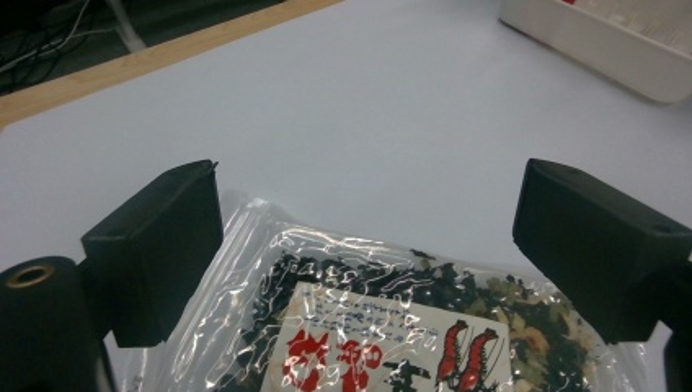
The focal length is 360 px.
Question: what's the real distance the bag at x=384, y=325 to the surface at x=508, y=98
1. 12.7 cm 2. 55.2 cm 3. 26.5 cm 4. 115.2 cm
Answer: 3

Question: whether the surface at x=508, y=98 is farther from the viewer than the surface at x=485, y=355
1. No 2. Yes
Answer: 2

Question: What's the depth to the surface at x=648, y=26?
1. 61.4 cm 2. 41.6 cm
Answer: 2

